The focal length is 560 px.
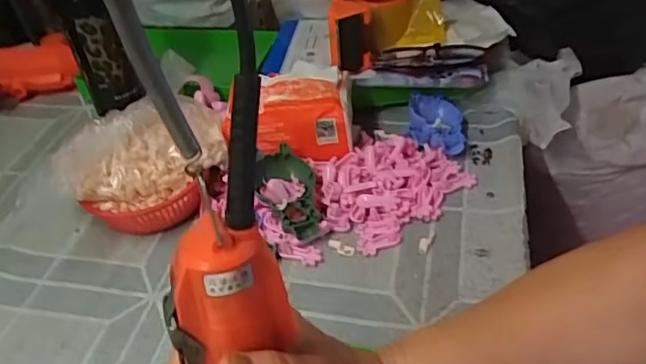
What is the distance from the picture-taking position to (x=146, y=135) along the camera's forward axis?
551 millimetres

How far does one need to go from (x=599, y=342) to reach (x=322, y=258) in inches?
9.81

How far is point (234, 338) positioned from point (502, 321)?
161mm

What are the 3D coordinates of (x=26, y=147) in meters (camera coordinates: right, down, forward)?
(-0.364, -0.042, 0.686)

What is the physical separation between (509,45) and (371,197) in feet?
0.95

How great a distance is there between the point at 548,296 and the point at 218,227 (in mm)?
207

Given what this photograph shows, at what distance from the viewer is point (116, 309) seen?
0.49m

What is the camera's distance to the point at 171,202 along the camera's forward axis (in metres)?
0.54

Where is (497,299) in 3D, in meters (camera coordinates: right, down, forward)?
(0.104, 0.070, 0.334)

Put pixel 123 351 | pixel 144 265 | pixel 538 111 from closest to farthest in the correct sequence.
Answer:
pixel 123 351 < pixel 144 265 < pixel 538 111

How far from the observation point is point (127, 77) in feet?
2.05

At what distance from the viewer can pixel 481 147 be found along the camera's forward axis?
0.60 metres

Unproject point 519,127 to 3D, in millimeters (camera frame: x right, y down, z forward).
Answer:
(218, -60, 624)

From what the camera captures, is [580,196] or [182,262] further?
[580,196]

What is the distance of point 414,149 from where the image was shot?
1.930 ft

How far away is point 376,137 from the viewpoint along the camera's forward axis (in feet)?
2.01

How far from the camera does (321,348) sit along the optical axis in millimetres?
276

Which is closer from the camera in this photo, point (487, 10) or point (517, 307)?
point (517, 307)

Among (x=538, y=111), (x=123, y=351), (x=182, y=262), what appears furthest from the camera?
(x=538, y=111)

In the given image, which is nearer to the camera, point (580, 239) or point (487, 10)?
point (487, 10)

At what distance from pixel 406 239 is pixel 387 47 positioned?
24.5cm

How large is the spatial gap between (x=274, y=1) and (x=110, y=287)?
434mm

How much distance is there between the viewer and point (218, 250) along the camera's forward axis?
215 millimetres
